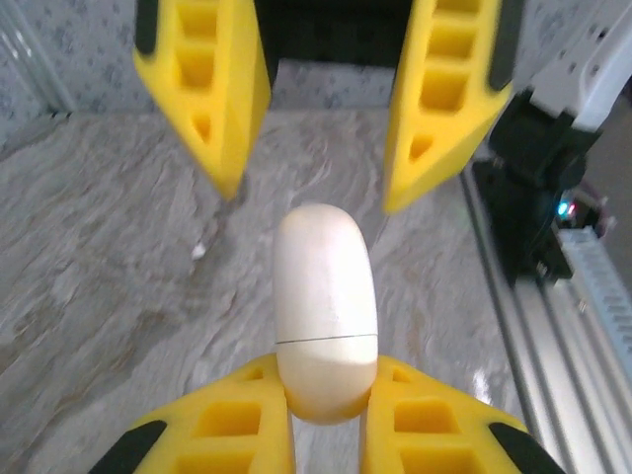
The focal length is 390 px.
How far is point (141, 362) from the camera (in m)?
0.37
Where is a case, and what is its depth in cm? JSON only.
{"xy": [324, 316], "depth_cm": 6.8}
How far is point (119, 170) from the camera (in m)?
0.57
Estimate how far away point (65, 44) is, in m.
0.67
